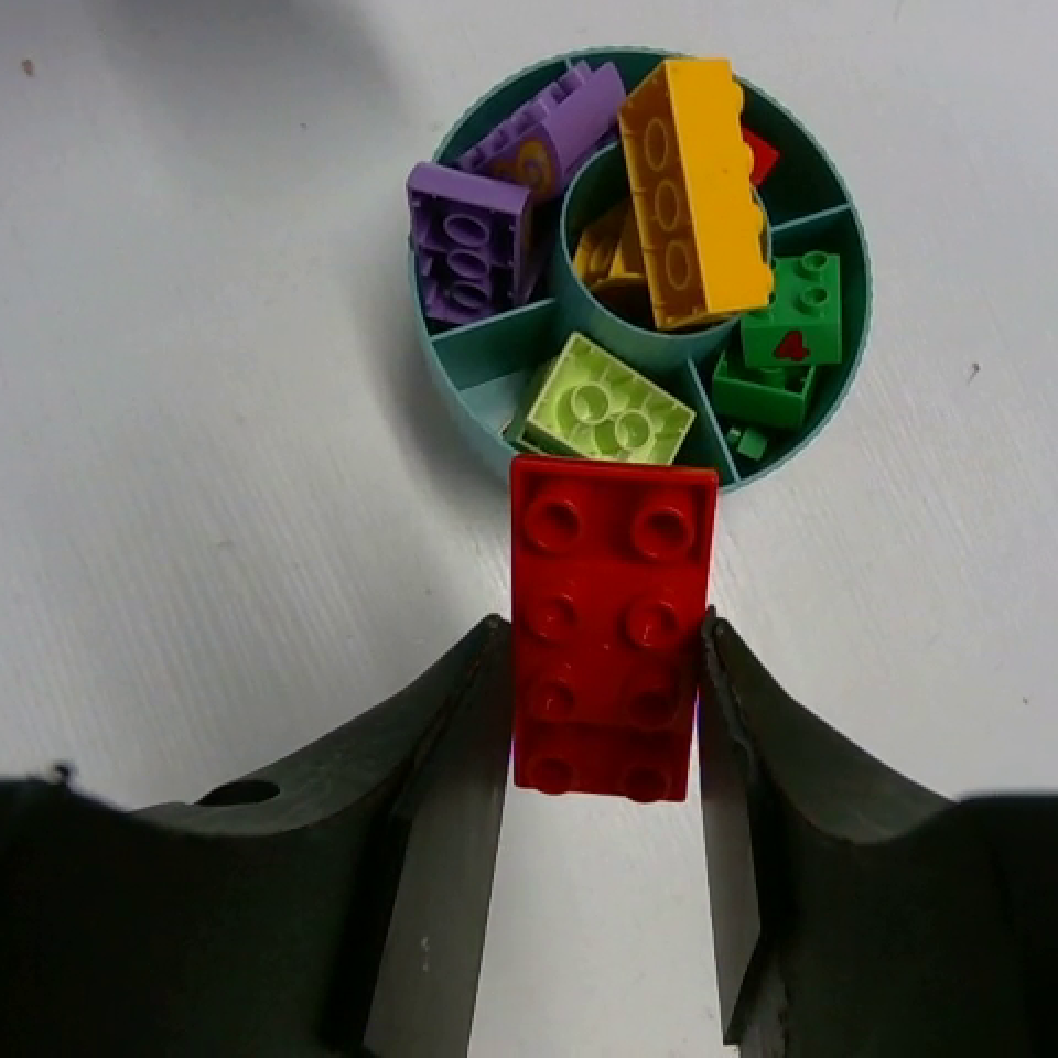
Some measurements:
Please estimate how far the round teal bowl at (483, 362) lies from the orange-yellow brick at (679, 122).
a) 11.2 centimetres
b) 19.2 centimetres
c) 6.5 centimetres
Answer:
a)
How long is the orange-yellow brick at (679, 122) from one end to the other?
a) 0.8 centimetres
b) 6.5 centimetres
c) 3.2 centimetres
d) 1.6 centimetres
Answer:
b)
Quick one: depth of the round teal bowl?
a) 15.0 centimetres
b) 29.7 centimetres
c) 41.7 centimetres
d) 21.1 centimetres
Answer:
b)
